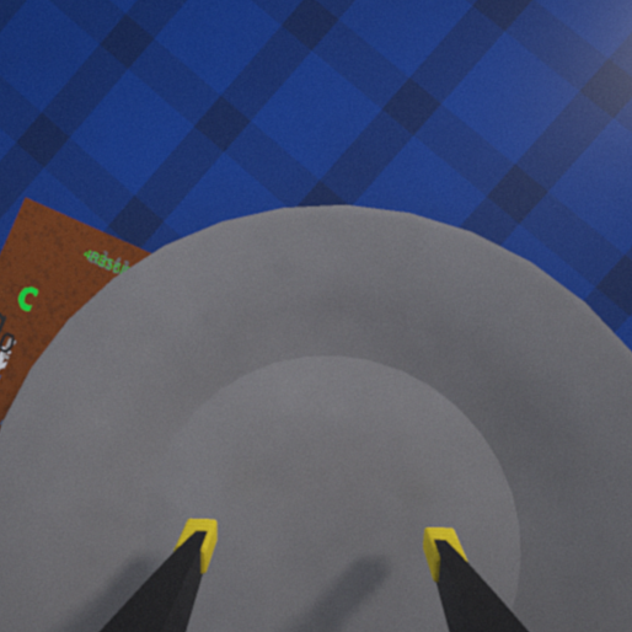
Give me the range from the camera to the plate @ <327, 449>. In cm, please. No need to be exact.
Its depth is about 16 cm.
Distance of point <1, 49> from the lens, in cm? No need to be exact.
It's about 18 cm away.
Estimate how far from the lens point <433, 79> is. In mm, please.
About 168 mm.
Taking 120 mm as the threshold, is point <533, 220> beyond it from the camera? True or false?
true
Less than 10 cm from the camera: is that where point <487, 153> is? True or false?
false
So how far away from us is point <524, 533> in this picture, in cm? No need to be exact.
Around 16 cm.
